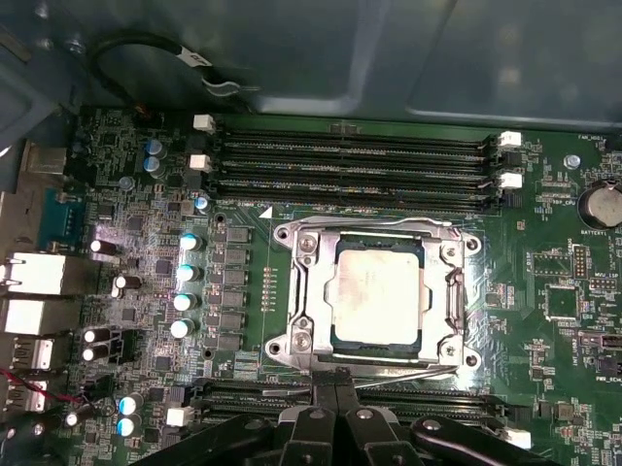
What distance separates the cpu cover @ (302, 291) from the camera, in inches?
7.2 in
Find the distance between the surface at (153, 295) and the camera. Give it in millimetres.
188 mm
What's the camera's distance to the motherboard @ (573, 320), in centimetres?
18.7 cm
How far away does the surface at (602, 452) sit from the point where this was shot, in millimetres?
178 mm
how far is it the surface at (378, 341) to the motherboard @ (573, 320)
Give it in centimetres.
9.8 cm
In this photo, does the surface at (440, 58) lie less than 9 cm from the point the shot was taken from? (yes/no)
no
